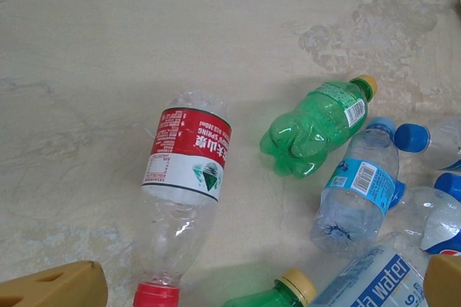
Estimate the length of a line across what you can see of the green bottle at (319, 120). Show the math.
Physical size: about 5.6 cm
Edge pixels: (301, 101), (342, 144)
Apparent size = sqrt((342 - 301)^2 + (144 - 101)^2) = 59 px
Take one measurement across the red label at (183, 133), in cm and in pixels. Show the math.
Physical size: about 5.8 cm
Edge pixels: (157, 129), (229, 141)
Apparent size = sqrt((229 - 157)^2 + (141 - 129)^2) = 73 px
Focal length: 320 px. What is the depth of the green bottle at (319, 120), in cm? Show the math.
Depth = focal length * physical size / apparent size = 320 * 5.6 / 59 = 30.4 cm
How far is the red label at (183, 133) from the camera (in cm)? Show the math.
Depth = focal length * physical size / apparent size = 320 * 5.8 / 73 = 25.4 cm
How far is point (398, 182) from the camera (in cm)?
31.6
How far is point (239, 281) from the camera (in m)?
0.280
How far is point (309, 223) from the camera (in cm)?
31.6
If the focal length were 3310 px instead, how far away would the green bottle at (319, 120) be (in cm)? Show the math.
Depth = focal length * physical size / apparent size = 3310 * 5.6 / 59 = 314.2 cm
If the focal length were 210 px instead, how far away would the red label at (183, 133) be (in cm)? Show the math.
Depth = focal length * physical size / apparent size = 210 * 5.8 / 73 = 16.7 cm
